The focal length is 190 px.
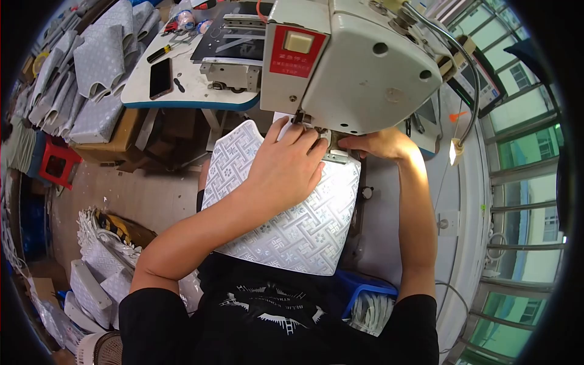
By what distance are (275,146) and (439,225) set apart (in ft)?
2.074

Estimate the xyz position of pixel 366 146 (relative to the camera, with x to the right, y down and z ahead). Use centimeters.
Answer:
(13.6, -6.8, 28.7)

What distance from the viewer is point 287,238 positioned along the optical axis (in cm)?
31.2

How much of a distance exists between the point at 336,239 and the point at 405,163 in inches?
6.98

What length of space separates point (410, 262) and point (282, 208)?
0.886 feet

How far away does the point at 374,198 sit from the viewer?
1.040 meters

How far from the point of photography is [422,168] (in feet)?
0.824

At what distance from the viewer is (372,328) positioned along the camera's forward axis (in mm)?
432

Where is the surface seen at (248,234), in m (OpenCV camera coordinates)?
(-0.063, 0.080, 0.317)

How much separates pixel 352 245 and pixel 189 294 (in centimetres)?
105.3

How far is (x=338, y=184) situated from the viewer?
0.333 metres

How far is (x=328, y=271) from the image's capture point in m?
0.310

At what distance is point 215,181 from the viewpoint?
1.160 feet

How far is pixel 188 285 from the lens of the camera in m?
0.919

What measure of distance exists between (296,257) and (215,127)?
2.934 feet

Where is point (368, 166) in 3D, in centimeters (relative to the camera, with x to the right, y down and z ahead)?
(55.3, -14.0, 115.3)

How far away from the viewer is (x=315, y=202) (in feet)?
1.050

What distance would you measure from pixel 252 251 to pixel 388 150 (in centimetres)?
28.6
